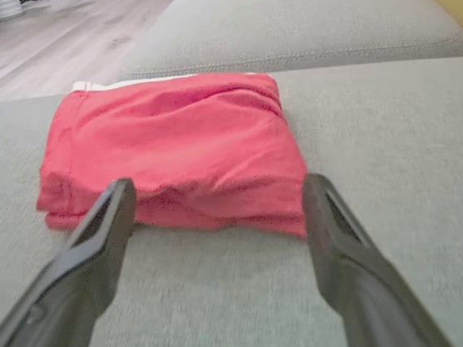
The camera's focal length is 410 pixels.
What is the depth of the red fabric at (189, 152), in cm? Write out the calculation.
True size ≈ 16.5 cm
Edge pixels: (46, 148), (301, 156)
Size in the image = √((301 − 46)² + (156 − 148)²) = 255 px
Depth = focal length × true size / size in the image = 410 × 16.5 / 255 = 26.5 cm
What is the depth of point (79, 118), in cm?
28.9
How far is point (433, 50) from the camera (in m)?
0.579
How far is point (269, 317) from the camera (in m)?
0.190
